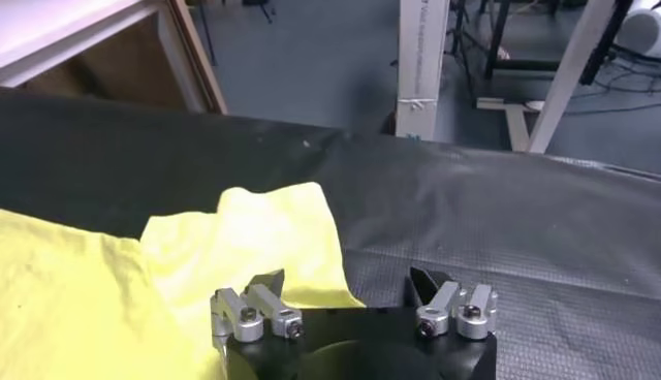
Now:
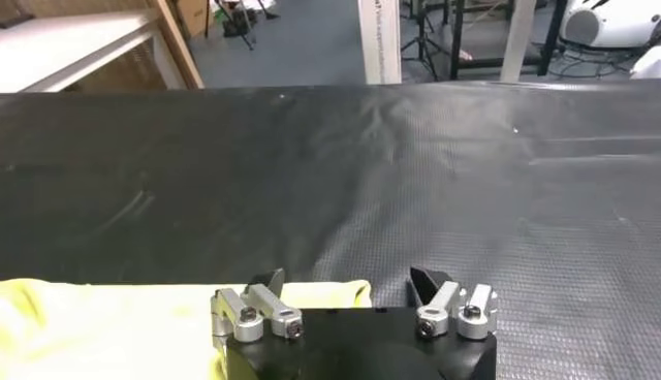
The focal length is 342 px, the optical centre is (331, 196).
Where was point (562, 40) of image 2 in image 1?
[614, 46]
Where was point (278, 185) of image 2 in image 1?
hidden
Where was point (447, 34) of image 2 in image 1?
[484, 25]
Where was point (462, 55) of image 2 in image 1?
[499, 53]
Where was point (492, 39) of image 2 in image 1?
[533, 37]
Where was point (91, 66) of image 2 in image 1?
[81, 45]
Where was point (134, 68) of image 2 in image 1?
[137, 44]
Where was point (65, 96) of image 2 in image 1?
[31, 97]
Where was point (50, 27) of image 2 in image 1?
out of view
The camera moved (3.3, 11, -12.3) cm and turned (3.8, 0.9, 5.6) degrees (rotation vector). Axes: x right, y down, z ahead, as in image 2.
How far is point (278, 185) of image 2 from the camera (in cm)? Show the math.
In image 1: hidden, so can't triangulate
Estimated depth ≈ 33.2 cm
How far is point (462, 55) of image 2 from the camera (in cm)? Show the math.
In image 1: (499, 53)
Lens distortion: small
Without the rotation = (499, 53) rotated by (-3.8, -0.9, -5.6) degrees = (475, 65)
Shift in x = 475 - 462 = 13 px
Pixels from centre = 475 - 331 = 144 px
Depth = (focal length * move right - pixels from centre * move ahead) / shift = (342 * 3.3 - 144 * (-12.3)) / 13 = (1128.6 - (-1771.2)) / 13 = 2899.8 / 13 = 223.1 cm
